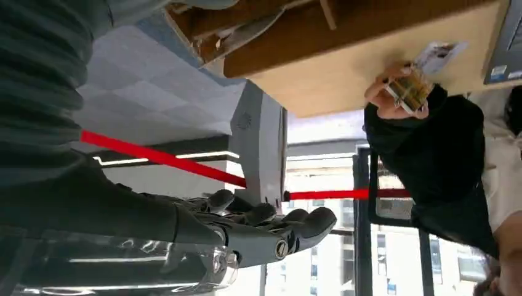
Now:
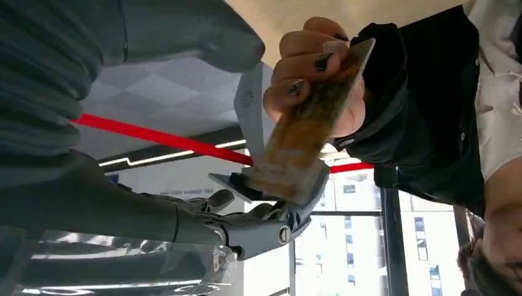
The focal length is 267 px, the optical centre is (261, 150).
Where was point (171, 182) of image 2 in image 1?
[146, 186]
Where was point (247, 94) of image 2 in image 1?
[246, 116]
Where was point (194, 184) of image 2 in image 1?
[171, 190]
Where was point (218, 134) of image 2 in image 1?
[200, 143]
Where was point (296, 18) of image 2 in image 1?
[332, 85]
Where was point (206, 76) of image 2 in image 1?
[199, 88]
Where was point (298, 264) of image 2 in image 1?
[266, 276]
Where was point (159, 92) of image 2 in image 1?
[148, 97]
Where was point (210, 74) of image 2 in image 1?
[204, 87]
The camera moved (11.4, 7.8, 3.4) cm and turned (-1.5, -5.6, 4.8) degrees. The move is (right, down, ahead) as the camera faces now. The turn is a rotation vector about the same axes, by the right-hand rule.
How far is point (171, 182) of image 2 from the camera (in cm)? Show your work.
Match in image 1: (146, 186)
Lens distortion: small
Corrected for the turn = (146, 186) rotated by (1.5, 5.6, -4.8) degrees = (179, 186)
Shift in x = 179 − 171 = 8 px, too small to triangulate
Estimated depth ≈ 419.9 cm
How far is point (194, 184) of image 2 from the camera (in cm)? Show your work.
Match in image 1: (171, 190)
Lens distortion: small
Corrected for the turn = (171, 190) rotated by (1.5, 5.6, -4.8) degrees = (203, 188)
Shift in x = 203 − 194 = 9 px, too small to triangulate
Estimated depth ≈ 386.5 cm
